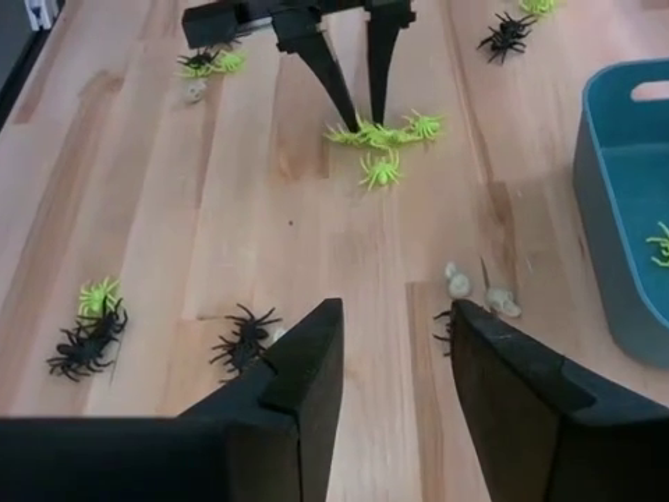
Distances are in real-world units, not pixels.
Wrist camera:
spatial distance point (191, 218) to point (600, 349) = 25 cm.
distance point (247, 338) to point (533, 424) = 20 cm.
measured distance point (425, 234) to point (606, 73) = 13 cm.
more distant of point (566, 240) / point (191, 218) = Point (191, 218).
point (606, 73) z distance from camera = 22 cm.
